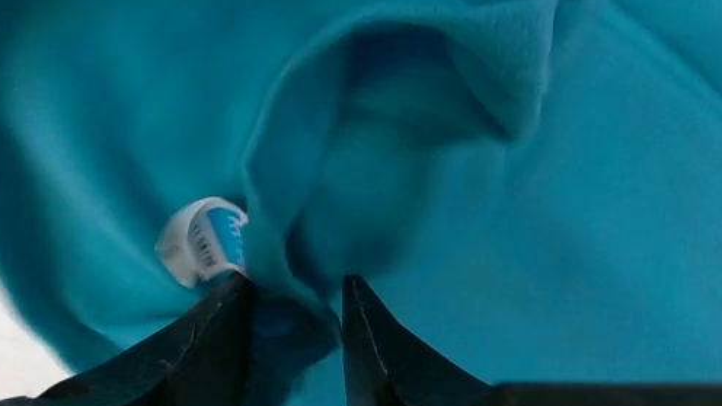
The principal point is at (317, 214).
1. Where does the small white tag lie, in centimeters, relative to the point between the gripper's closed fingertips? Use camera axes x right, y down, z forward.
(-2.4, -1.2, 0.1)
